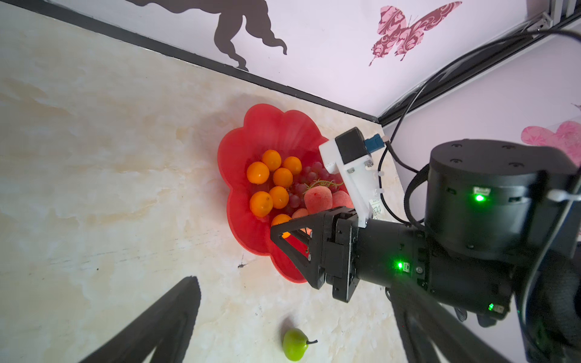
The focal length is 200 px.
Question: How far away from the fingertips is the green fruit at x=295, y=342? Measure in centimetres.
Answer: 21.8 centimetres

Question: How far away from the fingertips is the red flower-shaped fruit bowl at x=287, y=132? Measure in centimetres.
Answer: 29.0 centimetres

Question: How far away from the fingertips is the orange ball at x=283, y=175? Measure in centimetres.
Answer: 23.3 centimetres

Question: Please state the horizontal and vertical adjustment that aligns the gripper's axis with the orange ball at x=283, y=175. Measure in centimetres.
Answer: left 1.3 centimetres, then down 6.0 centimetres

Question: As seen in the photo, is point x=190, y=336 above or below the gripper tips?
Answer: below

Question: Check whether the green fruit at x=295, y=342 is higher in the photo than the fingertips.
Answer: no

